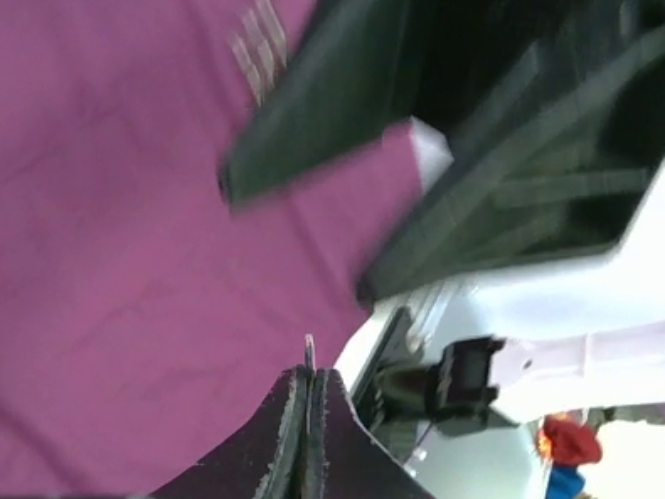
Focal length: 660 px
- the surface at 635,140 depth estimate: 16.1 cm.
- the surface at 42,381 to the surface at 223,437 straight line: 15.6 cm.
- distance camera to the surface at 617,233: 17.3 cm.
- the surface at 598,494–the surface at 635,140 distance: 164.5 cm.
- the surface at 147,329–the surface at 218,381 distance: 7.7 cm.
